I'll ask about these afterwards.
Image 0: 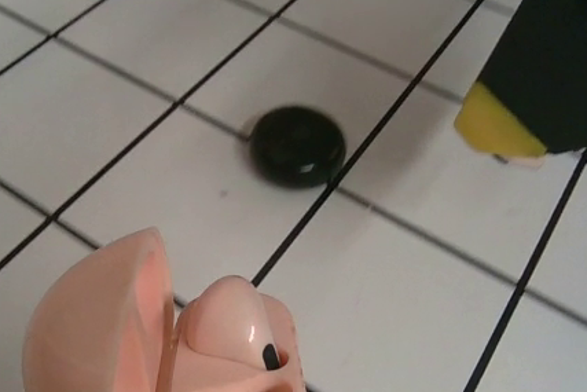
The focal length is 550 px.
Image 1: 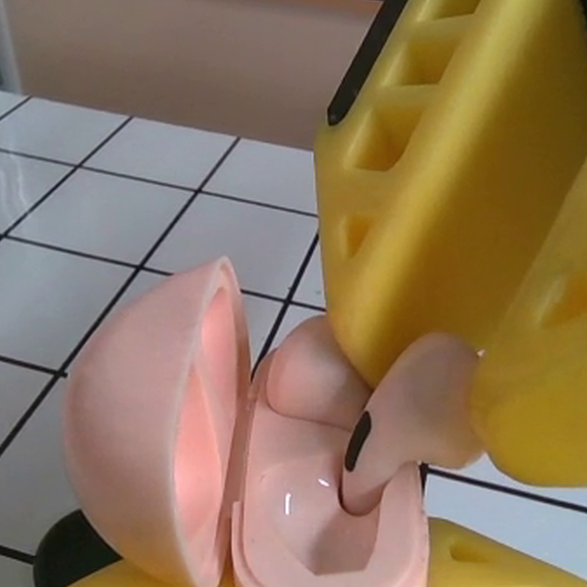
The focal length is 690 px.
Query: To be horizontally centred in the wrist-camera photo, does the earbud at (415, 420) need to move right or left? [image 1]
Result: Left
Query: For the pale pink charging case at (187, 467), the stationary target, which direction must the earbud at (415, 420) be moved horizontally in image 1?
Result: Left
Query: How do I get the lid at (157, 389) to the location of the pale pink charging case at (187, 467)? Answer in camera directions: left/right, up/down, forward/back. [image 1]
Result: Right: 0.1 inches, down: 0.3 inches and forward: 0.1 inches
